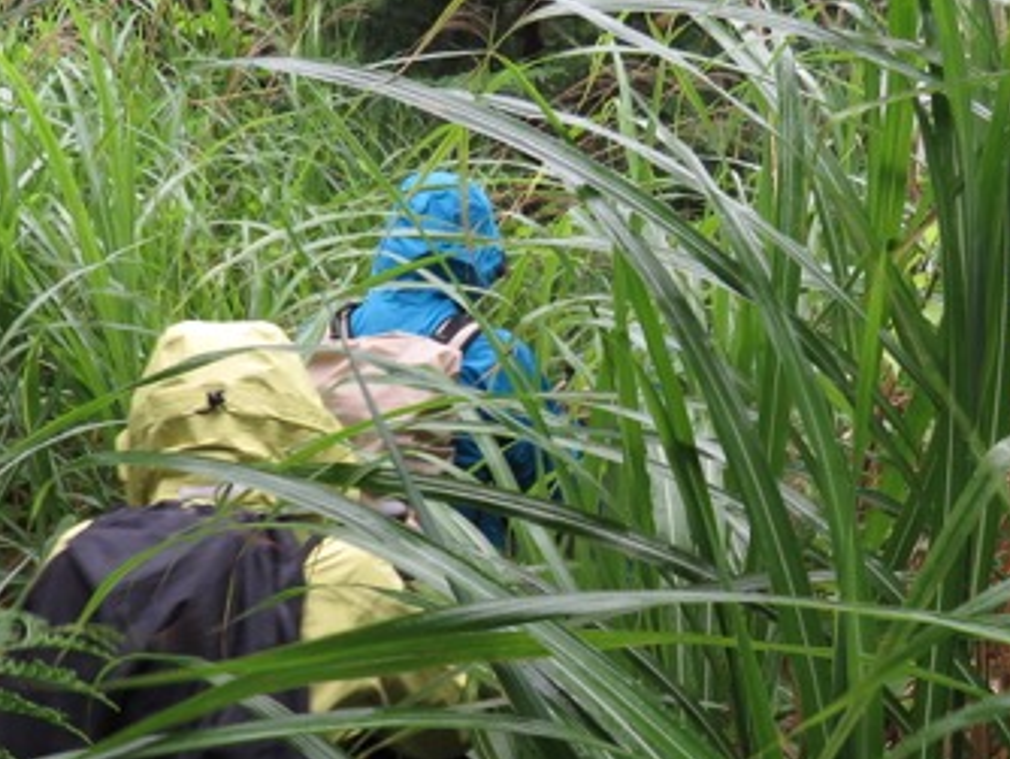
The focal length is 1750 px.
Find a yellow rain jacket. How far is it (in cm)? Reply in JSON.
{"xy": [270, 430], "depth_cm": 194.1}
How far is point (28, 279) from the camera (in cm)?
263.4
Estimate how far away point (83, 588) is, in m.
1.768
